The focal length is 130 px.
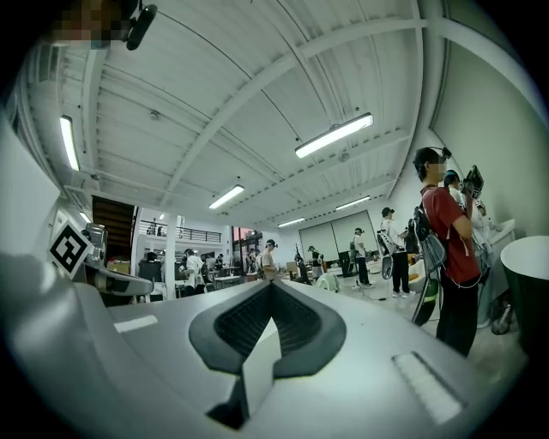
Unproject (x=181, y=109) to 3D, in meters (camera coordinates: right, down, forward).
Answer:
(-1.170, -1.346, 1.131)

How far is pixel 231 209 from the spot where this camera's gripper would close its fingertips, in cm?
416.0

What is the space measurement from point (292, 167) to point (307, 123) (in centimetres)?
101.9

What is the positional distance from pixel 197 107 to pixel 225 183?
1.717 meters

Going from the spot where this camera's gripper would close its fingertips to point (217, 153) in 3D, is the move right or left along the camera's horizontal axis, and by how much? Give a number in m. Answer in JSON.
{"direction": "left", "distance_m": 0.966}

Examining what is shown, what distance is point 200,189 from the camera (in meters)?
2.837

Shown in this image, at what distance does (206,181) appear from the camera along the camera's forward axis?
2618 mm

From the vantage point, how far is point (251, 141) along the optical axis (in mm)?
1865

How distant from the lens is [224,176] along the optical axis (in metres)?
2.573

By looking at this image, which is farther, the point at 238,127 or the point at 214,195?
the point at 214,195

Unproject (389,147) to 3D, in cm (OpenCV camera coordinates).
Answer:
(251.1, -151.6, 210.8)

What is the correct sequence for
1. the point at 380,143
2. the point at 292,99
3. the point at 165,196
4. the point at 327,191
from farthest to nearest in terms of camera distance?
the point at 327,191
the point at 165,196
the point at 380,143
the point at 292,99

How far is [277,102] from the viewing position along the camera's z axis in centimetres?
132.3

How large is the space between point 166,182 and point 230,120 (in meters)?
2.046

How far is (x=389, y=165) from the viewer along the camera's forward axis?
2.716m

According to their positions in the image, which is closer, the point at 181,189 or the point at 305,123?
the point at 305,123

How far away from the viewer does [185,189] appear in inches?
106.43

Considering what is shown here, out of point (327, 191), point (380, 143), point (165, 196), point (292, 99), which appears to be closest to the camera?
point (292, 99)

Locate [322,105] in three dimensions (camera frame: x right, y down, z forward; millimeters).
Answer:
(639, -1502, 1386)

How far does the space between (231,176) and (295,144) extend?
1.444 m

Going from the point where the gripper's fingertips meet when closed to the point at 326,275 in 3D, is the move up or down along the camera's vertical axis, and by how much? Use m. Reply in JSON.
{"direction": "down", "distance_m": 0.935}

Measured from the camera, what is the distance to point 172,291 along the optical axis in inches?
98.07

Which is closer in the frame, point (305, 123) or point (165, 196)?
point (305, 123)

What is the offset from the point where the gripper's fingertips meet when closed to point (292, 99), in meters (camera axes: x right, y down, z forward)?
(0.222, -1.529, 1.184)

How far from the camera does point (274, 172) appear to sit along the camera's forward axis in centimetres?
271.5

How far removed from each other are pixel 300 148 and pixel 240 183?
1684 mm

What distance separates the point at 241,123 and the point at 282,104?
61.6 centimetres
